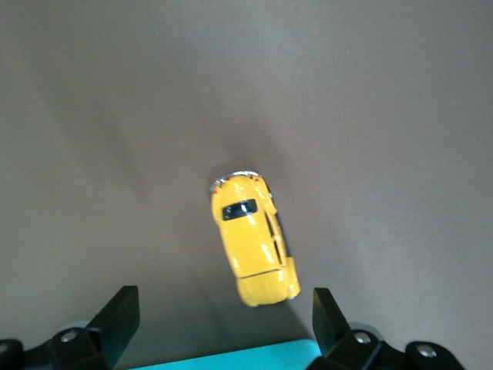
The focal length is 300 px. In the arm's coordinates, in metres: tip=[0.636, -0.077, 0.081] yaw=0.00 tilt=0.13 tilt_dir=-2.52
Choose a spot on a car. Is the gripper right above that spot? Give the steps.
Car: pixel (253, 240)
Going straight down, the gripper lands at: (239, 256)
Offset right in the image ≈ 0.010 m
Offset up in the image ≈ 0.012 m
Image right, in the arm's axes = (cos(yaw), sin(yaw)) = (cos(0.00), sin(0.00)) = (1.000, 0.000)
Image up, in the arm's axes = (-sin(yaw), cos(yaw)) = (0.000, 1.000)
Move = offset right × image right + offset up × image up = 0.010 × (1.000, 0.000) + 0.012 × (0.000, 1.000) = (0.010, 0.012) m
Goal = tip + move = (0.636, -0.077) + (0.010, 0.012) = (0.646, -0.065) m
Length of the move = √(0.010² + 0.012²) = 0.016 m
Lined up (within 0.02 m)? 0.016 < 0.02, so yes
